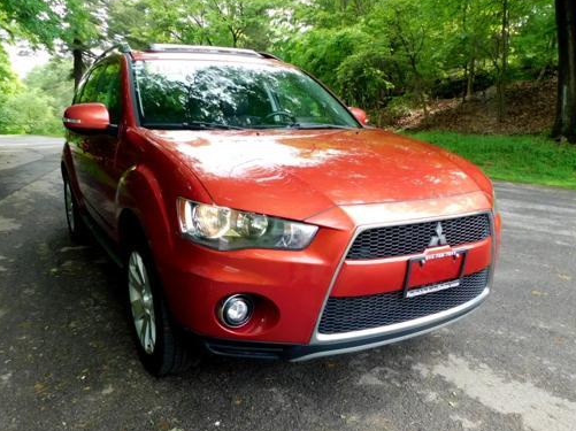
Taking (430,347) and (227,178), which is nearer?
(227,178)

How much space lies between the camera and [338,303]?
188cm

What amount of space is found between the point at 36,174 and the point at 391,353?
899 cm

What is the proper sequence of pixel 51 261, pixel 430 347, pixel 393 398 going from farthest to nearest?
pixel 51 261, pixel 430 347, pixel 393 398

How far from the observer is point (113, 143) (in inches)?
112

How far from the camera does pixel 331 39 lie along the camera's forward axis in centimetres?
1581

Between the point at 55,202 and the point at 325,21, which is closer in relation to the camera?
the point at 55,202

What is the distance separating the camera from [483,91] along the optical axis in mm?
19281

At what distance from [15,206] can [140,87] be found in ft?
14.9

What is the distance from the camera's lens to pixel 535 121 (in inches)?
588

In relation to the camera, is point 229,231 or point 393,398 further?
point 393,398

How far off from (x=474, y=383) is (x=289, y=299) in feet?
4.12

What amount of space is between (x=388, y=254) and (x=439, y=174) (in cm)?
63

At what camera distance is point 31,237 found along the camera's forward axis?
482 centimetres

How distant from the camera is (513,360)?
8.45 ft

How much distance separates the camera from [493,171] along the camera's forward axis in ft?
34.8

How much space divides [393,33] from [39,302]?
14978 mm

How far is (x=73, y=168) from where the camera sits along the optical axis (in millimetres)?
4278

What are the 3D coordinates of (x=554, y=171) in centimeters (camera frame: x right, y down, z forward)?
(617, -101, 1027)

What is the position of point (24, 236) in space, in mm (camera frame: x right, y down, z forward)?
(-2857, 227, 4858)

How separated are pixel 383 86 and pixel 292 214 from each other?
1873 cm

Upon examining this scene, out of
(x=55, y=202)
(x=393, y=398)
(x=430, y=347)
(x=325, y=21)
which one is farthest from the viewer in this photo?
(x=325, y=21)

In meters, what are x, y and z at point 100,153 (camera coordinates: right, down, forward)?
(-1.31, -0.43, 3.14)
